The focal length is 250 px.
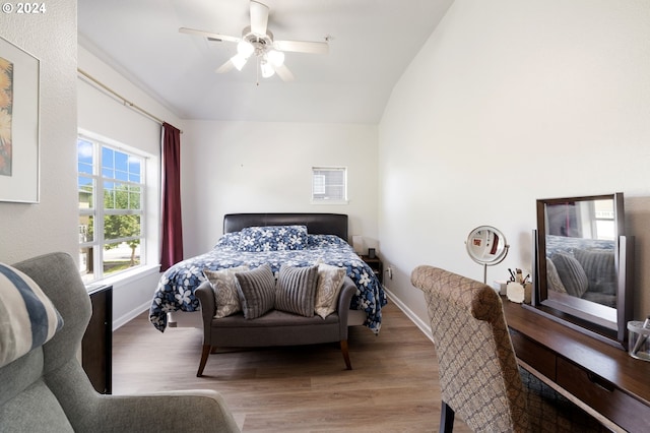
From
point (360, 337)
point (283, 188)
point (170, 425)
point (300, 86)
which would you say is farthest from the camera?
point (283, 188)

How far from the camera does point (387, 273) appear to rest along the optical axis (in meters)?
3.83

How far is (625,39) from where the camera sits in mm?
1018

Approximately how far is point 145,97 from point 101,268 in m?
2.16

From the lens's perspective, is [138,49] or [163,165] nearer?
[138,49]

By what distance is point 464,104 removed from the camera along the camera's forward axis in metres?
2.02

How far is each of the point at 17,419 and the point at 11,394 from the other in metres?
0.07

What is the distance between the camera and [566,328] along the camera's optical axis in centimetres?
104

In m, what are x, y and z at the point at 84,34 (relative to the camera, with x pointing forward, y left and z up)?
(2.28, 2.20, 1.67)

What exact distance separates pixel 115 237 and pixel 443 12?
422cm

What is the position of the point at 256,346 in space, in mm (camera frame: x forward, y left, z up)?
(1948, 537, -1015)

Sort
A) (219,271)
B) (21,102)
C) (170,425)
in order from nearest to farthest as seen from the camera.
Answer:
(170,425) → (21,102) → (219,271)

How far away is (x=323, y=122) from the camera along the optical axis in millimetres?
4168

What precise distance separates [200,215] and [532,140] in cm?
417

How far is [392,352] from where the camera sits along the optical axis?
7.34ft

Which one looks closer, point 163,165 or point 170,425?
point 170,425

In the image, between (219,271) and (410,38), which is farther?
(410,38)

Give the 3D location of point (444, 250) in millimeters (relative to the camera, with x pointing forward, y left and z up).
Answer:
(2305, -1106, -315)

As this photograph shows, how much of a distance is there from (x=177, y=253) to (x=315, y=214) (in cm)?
211

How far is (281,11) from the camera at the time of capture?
220 cm

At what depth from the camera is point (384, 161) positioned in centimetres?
400

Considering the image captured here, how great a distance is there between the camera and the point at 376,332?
2.22 meters

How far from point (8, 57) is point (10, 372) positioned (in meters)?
1.19
